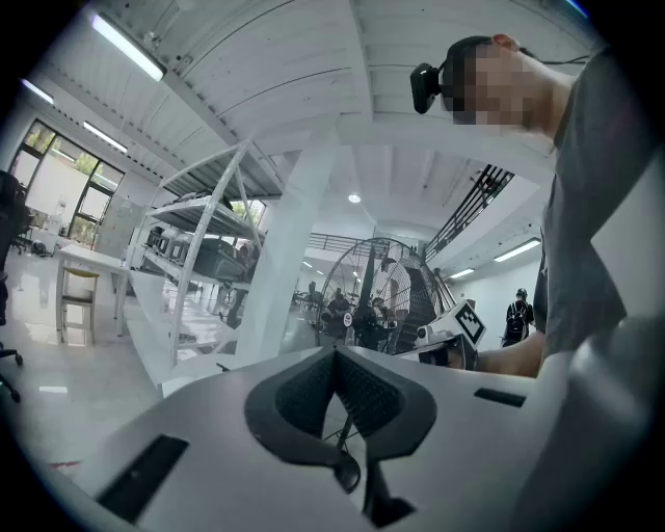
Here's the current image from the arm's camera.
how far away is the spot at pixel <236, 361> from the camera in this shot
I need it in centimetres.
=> ~67.3 cm.
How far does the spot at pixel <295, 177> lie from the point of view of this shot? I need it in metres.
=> ~1.159 m.
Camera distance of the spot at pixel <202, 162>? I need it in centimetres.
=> ~91.3 cm.
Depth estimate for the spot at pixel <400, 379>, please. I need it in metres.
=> ~0.062 m.
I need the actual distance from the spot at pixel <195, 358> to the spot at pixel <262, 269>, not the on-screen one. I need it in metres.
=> ~0.662 m.
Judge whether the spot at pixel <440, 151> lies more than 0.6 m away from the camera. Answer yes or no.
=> Yes.
